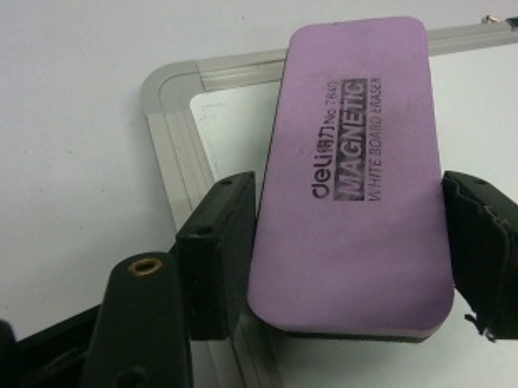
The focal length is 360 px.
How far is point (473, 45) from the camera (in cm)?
20.2
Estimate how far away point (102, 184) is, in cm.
13.4
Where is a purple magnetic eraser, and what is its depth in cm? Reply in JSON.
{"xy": [351, 270], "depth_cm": 8.6}
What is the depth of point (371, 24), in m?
0.144
